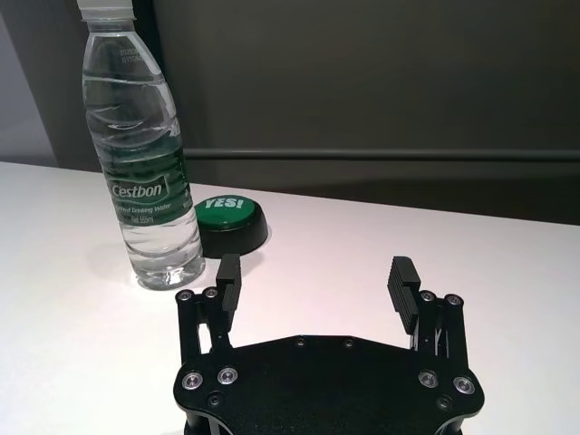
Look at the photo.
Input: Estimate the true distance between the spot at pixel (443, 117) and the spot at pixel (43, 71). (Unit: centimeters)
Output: 72 centimeters
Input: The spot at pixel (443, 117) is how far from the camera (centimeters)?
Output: 70 centimeters
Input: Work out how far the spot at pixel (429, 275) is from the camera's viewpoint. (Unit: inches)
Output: 14 inches
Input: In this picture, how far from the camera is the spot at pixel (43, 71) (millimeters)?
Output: 578 millimeters
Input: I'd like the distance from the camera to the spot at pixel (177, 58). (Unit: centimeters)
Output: 74 centimeters
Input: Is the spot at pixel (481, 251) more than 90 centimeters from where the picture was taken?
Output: no
